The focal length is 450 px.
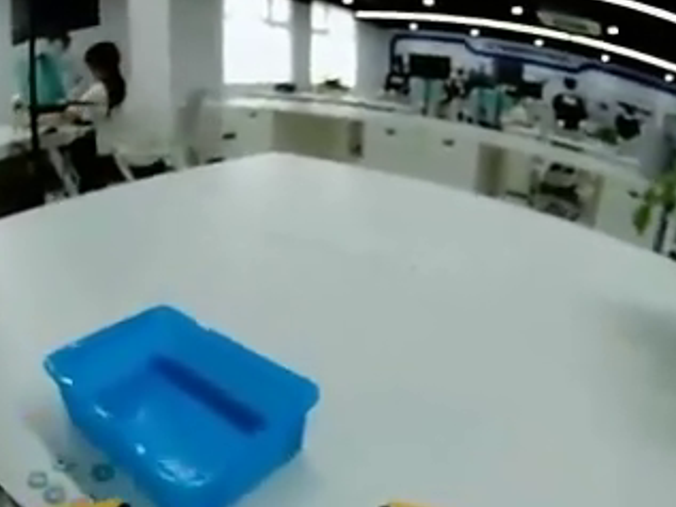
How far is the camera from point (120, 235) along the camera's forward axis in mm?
631

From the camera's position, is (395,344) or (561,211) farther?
(561,211)

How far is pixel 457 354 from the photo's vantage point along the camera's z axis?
17.07 inches

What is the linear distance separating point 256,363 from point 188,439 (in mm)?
74

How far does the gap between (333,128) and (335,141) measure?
0.120 m

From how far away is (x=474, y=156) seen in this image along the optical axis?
2576mm

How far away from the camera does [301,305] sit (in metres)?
0.489

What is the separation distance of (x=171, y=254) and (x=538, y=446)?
496 millimetres

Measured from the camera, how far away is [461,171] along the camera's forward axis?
104.02 inches

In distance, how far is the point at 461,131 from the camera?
8.547ft

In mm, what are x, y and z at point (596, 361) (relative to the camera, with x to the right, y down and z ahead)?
(301, 113, 446)

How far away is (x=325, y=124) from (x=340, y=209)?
292.9 centimetres

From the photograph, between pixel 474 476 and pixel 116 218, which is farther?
pixel 116 218

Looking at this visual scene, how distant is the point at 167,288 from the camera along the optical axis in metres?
0.491

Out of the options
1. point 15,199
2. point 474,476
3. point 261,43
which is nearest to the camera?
point 474,476

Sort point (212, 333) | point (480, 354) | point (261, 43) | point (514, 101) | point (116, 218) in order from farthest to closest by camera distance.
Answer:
point (261, 43) → point (514, 101) → point (116, 218) → point (480, 354) → point (212, 333)

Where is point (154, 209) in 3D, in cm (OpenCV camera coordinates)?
(-32.7, -8.3, 76.1)

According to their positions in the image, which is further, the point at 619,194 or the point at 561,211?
the point at 561,211

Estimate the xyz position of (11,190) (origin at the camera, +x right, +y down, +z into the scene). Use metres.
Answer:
(-1.892, -0.417, 2.135)

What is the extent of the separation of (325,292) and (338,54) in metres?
5.898

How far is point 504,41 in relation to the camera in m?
5.096

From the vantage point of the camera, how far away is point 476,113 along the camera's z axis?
515.3 cm

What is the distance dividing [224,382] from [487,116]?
543.3cm
